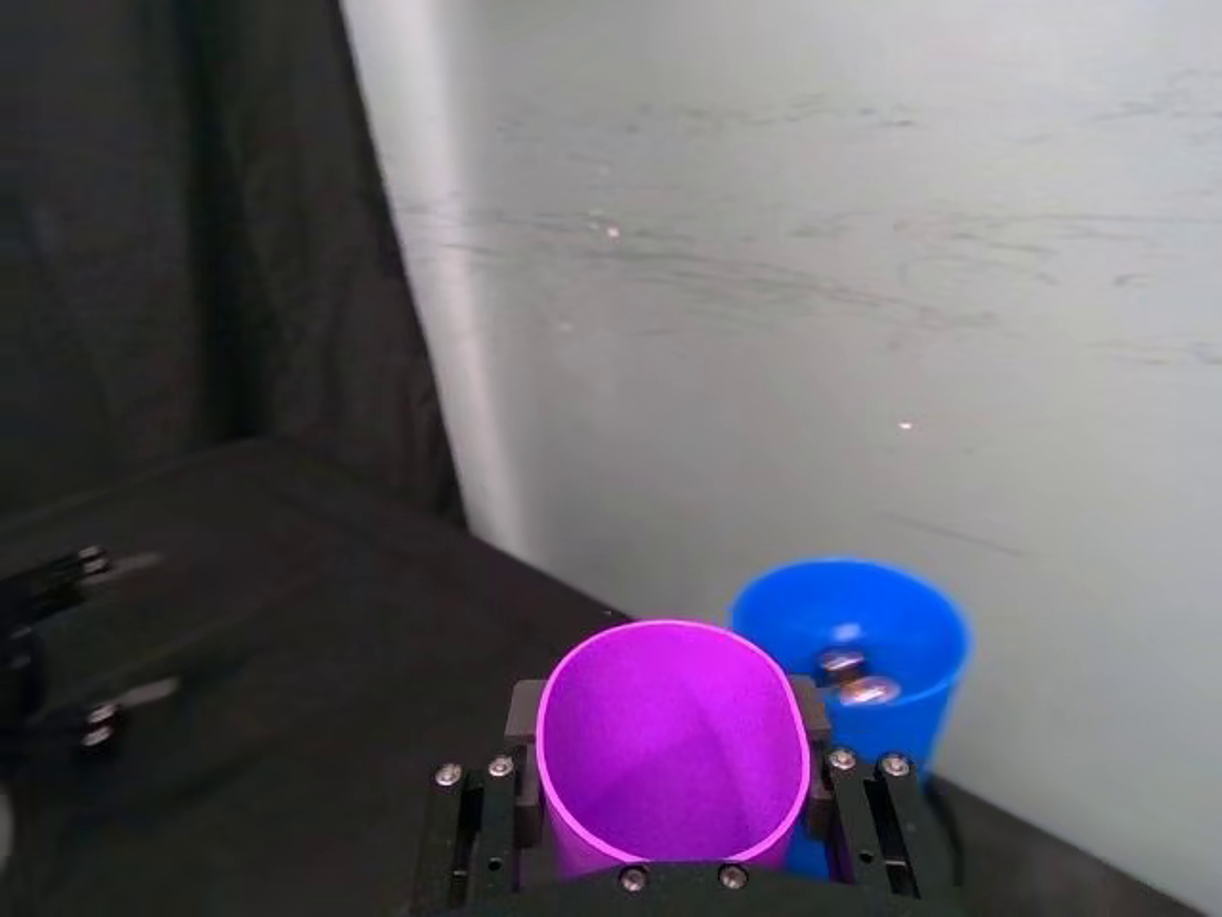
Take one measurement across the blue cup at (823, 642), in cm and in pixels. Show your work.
Physical size ~ 6.2 cm
Edges: (731, 610), (952, 689)
Size in the image = sqrt((952 - 731)**2 + (689 - 610)**2) = 235 px
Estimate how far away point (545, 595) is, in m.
0.526
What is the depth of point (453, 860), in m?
0.124
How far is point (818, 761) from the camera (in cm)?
14.4
